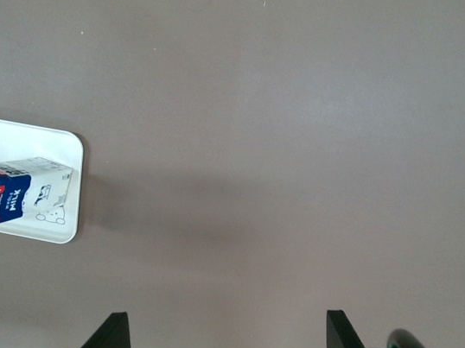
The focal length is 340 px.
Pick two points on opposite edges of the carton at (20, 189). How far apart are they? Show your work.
Physical size ≈ 9.3 cm
Edge pixels: (17, 160), (23, 214)
Size in the image = √((23 − 17)² + (214 − 160)²) = 54 px
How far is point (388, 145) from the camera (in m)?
0.59
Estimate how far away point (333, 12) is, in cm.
55.9
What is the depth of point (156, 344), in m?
0.69
